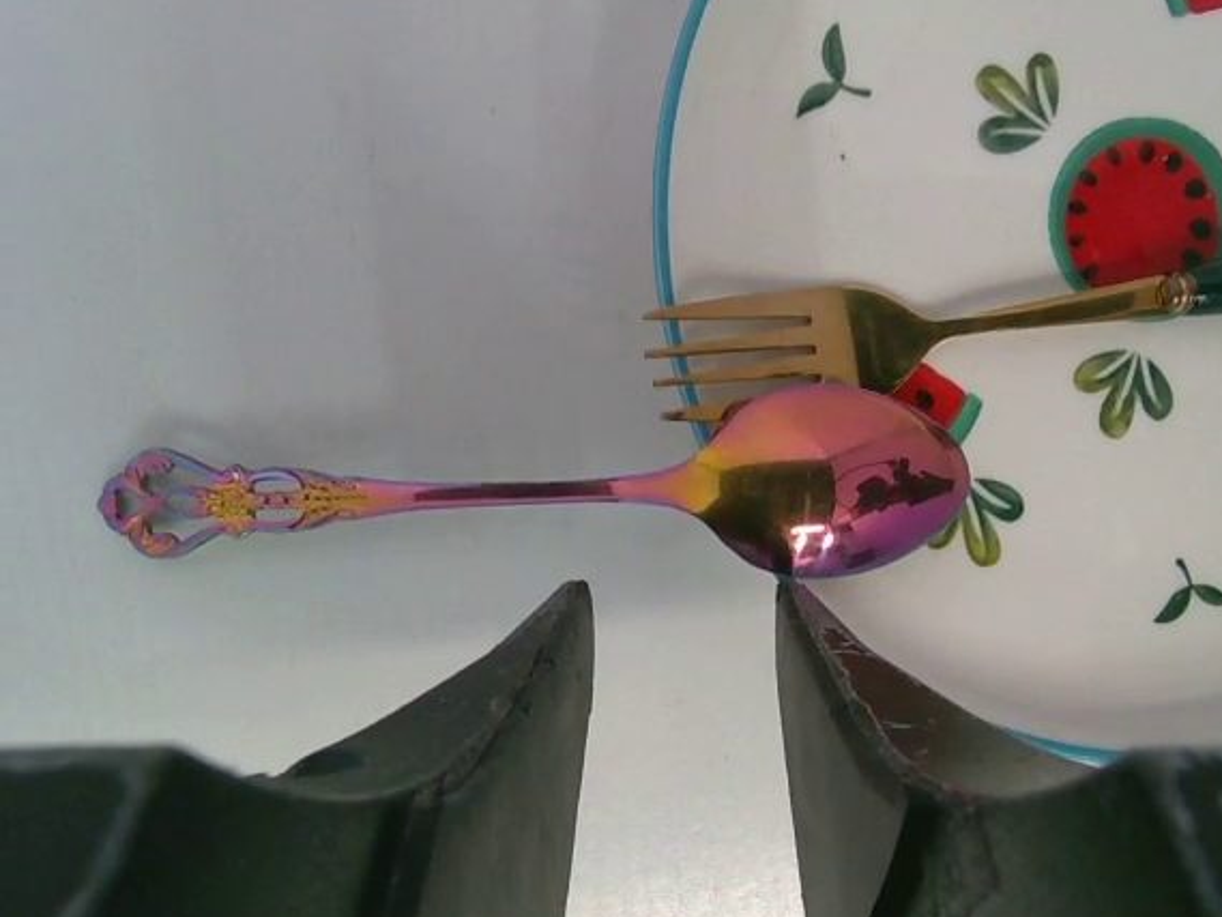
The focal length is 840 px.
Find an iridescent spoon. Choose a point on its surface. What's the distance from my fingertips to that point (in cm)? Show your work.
Where the fingertips would meet: pixel (681, 604), depth ≈ 14.9 cm
Iridescent spoon: pixel (827, 477), depth ≈ 14.6 cm
Ahead = object depth − fingertip depth = 14.6 − 14.9 = -0.3 cm
Right of the fingertips ≈ 2.6 cm
Down from the fingertips ≈ -2.2 cm
Distance = √(ahead² + right² + down²) = √((-0.3)² + 2.6² + (-2.2)²) = 3.4 cm
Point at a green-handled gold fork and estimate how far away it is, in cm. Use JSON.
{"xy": [847, 336], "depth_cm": 16.2}
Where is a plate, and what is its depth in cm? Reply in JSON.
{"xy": [1152, 572], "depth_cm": 17.4}
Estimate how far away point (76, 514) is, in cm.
15.8
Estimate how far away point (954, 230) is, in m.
0.166
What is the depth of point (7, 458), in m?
0.156
